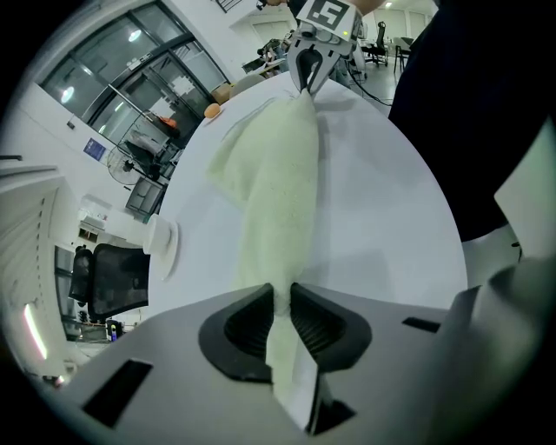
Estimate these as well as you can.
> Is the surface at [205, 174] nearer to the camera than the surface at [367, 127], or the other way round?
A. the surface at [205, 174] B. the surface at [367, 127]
B
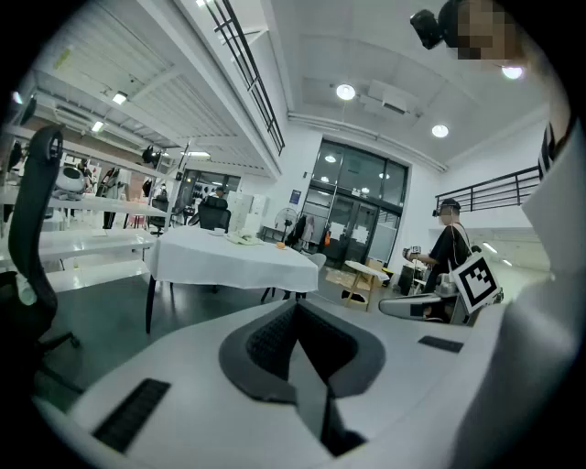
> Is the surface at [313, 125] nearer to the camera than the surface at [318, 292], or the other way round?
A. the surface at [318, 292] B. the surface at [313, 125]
A
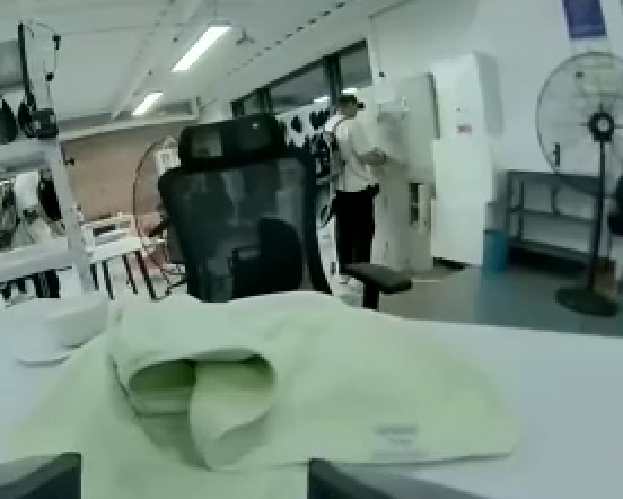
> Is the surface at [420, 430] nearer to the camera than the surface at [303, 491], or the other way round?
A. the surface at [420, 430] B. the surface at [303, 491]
B
